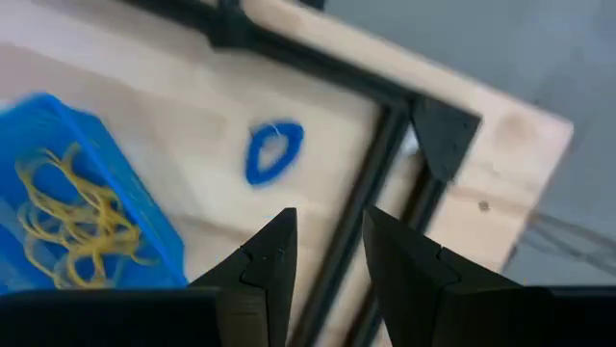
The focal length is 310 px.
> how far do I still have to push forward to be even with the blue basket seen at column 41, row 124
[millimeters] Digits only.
109
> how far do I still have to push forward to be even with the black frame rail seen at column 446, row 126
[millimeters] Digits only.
149
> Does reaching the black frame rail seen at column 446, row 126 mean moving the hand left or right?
right
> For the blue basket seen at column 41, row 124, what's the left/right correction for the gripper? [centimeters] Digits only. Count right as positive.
-18.8
